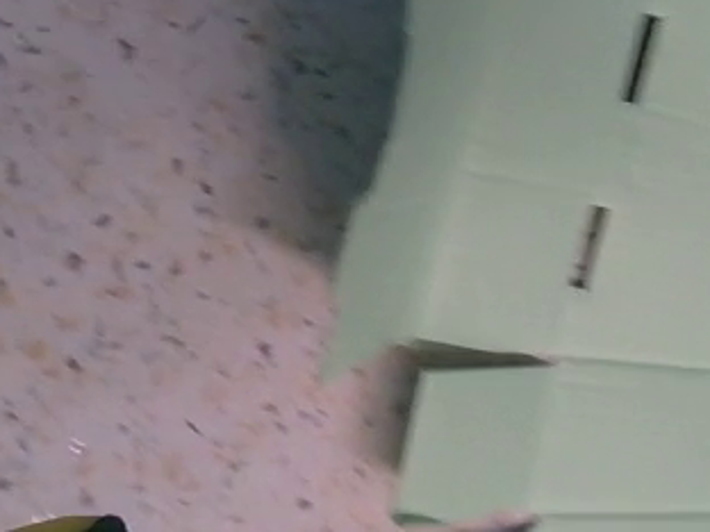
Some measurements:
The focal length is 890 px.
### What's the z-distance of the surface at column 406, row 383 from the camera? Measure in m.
0.199m

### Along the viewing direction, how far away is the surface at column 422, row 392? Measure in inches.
7.9in

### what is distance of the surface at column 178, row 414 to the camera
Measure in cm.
18.2cm

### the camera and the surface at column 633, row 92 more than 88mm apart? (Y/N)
Y

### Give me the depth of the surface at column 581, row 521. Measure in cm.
22.1cm

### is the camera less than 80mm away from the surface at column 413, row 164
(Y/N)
N

